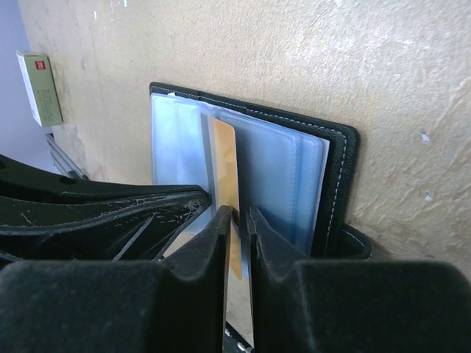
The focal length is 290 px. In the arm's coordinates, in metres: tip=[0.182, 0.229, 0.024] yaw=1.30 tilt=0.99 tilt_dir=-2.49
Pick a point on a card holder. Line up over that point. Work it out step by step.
Card holder: pixel (342, 136)
Where the gripper would land: (239, 210)
Offset right in the picture ≈ 0.047 m
Offset up in the picture ≈ 0.045 m
Picture right, in the arm's axes = (cos(yaw), sin(yaw)) = (cos(1.30), sin(1.30)) = (0.267, 0.964)
Picture up, in the arm's axes = (-sin(yaw), cos(yaw)) = (-0.964, 0.267)
Move = offset right × picture right + offset up × picture up = 0.047 × (0.267, 0.964) + 0.045 × (-0.964, 0.267) = (-0.031, 0.057) m
Goal = tip + move = (0.182, 0.229) + (-0.031, 0.057) = (0.151, 0.286) m
Distance to move = √((-0.031)² + 0.057²) = 0.065 m
Lined up before moving (within 0.02 m)? 0.065 ≥ 0.02, so no
